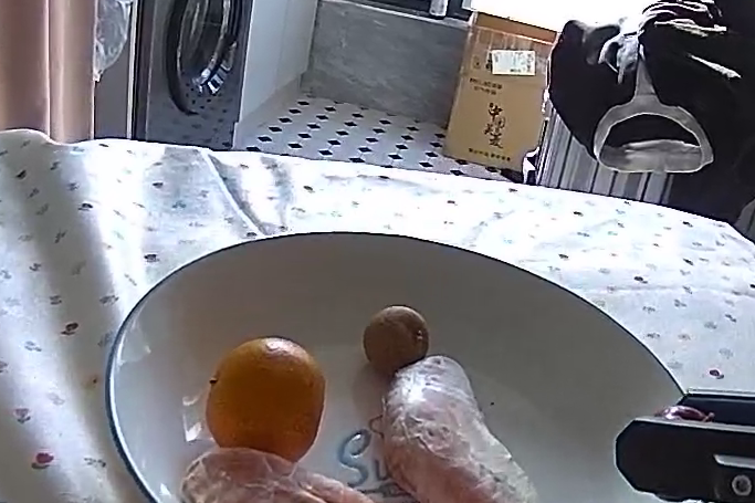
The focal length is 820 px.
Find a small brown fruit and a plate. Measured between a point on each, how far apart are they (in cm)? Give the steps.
Small brown fruit: pixel (397, 336), depth: about 32.2 cm
Plate: pixel (556, 376), depth: about 33.3 cm
Offset in the image plane: about 6.8 cm
Depth offset = 33.3 - 32.2 = 1.1 cm
Distance = sqrt(offset in the image plane^2 + depth offset^2) = sqrt(6.8^2 + 1.1^2) = 6.9 cm
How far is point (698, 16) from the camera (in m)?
1.151
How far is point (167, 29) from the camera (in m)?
1.642
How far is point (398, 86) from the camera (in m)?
2.754
